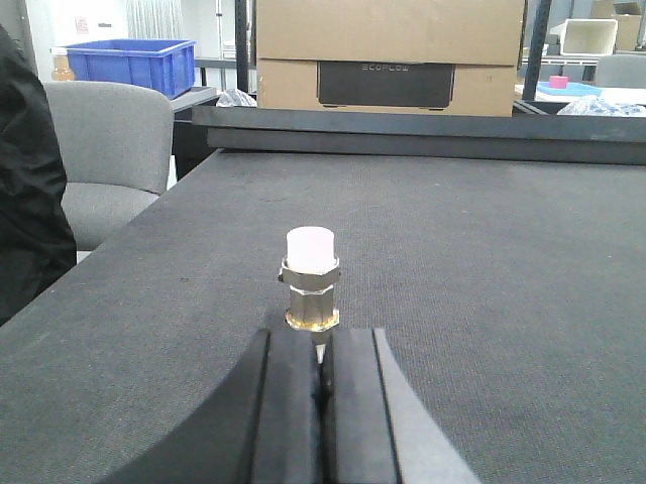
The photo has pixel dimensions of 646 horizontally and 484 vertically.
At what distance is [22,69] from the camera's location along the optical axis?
0.69 meters

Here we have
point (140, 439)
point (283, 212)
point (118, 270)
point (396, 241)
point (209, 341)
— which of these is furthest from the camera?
point (283, 212)

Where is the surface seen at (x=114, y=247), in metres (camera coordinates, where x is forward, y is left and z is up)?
(0.541, 0.213, -0.028)

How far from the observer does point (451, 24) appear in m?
0.87

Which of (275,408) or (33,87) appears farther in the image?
(33,87)

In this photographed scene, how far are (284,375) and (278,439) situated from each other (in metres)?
0.01

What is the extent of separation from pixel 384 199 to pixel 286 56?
36.7 centimetres

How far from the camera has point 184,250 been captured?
53.1cm

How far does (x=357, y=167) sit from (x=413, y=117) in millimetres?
160

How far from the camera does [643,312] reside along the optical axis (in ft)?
1.38

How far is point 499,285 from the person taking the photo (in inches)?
18.23

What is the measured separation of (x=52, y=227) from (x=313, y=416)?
2.523 feet

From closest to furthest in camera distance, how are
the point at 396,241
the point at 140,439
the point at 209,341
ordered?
the point at 140,439, the point at 209,341, the point at 396,241

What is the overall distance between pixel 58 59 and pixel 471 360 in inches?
67.92

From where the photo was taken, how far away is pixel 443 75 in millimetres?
903

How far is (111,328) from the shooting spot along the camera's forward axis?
0.40 metres

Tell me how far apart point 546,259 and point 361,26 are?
54.4 cm

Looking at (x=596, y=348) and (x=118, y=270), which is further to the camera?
(x=118, y=270)

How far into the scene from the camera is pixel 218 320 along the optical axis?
0.41 metres

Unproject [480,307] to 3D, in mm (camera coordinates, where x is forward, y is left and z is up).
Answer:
(428, -145, -73)

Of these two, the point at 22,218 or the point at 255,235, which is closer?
the point at 255,235

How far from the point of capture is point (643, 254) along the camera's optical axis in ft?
1.71

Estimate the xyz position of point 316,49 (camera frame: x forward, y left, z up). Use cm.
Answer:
(88.8, -0.9, 30.8)
